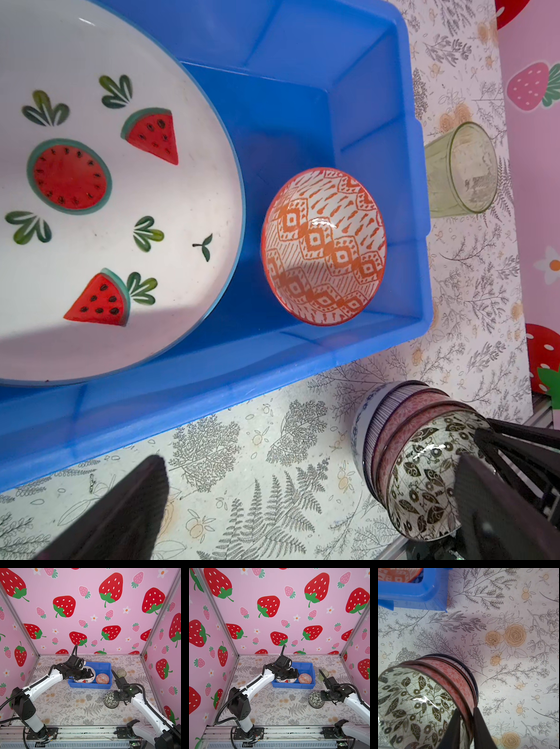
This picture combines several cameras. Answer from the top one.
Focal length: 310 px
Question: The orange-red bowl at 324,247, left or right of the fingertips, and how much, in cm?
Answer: 1.4 right

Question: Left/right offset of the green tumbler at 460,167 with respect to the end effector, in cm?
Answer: 14.5 right

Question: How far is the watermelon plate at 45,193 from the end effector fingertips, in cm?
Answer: 20.8

